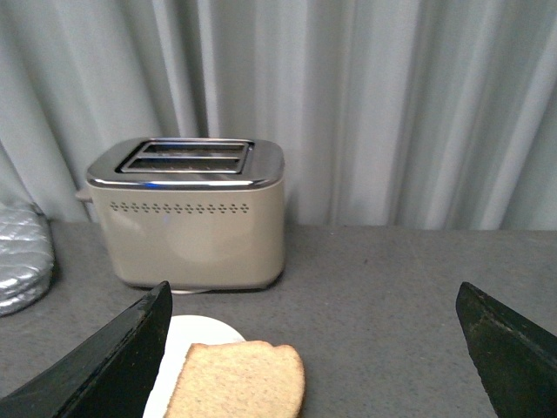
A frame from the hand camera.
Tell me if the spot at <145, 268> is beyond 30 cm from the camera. Yes.
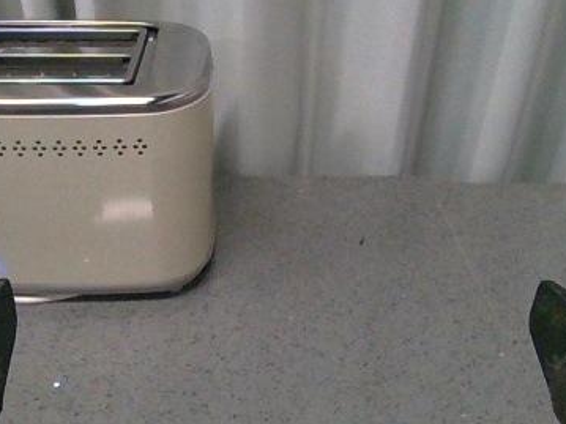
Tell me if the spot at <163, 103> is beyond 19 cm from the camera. Yes.
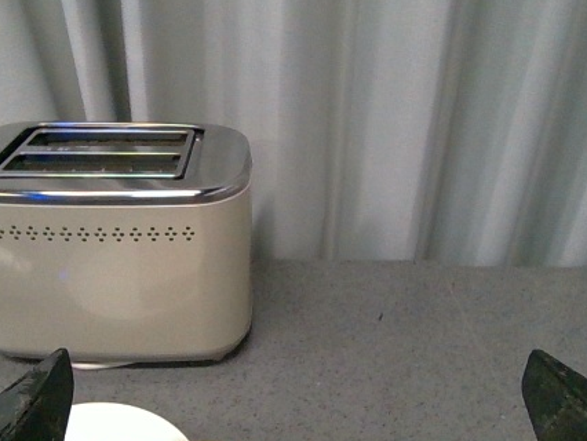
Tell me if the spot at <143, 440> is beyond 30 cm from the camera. Yes.
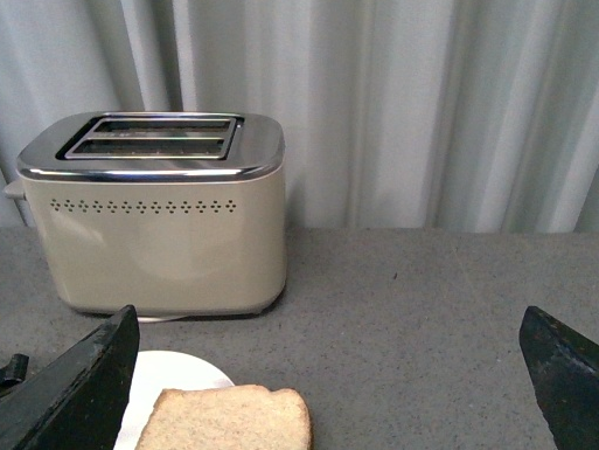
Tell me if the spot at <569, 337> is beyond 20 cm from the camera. No.
